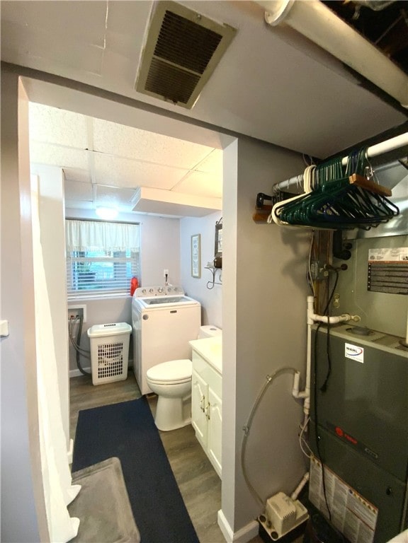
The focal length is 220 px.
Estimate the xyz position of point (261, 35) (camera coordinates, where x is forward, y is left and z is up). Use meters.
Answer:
(0.58, -0.15, 0.62)

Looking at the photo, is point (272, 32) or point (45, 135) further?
point (45, 135)

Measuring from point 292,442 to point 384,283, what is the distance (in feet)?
3.46

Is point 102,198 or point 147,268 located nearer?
point 102,198

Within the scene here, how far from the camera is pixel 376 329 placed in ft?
3.64

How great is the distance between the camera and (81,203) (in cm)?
263

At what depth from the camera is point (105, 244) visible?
10.4 ft

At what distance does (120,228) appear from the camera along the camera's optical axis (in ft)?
10.6

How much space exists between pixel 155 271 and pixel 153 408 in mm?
1842

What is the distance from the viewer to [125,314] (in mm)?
3172

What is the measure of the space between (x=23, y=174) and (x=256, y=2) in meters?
0.84

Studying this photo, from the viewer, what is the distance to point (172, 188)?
212 cm

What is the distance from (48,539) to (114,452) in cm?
91

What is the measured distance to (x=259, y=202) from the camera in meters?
1.10

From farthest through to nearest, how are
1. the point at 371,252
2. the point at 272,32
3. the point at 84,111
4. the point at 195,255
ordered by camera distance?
1. the point at 195,255
2. the point at 371,252
3. the point at 84,111
4. the point at 272,32

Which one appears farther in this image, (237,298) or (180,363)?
(180,363)

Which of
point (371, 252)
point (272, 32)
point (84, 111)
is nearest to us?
point (272, 32)

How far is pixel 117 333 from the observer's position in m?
2.76

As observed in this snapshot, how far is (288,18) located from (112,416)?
285 centimetres

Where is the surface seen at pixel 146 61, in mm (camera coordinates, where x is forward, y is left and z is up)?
(651, 169, 623)

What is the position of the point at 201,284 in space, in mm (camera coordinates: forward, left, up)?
(2939, 33, -176)

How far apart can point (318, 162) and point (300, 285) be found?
28.9 inches

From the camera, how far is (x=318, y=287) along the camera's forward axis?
4.29 ft
